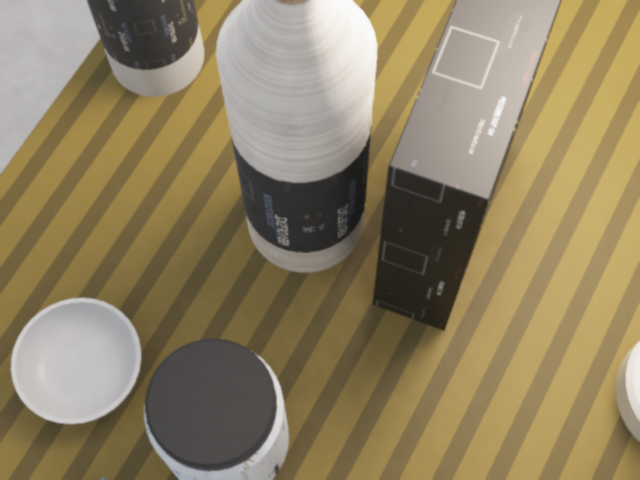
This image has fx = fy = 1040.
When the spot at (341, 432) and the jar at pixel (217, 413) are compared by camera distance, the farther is the spot at (341, 432).
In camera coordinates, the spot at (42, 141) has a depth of 81.0 cm.
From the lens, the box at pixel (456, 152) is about 54.8 cm away.
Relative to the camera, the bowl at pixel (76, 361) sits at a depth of 73.9 cm.
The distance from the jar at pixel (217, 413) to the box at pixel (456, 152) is 20.9 cm.
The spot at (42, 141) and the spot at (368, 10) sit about 28.3 cm from each other.
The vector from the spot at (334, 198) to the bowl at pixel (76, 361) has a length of 23.0 cm.
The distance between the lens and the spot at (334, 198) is 65.8 cm.
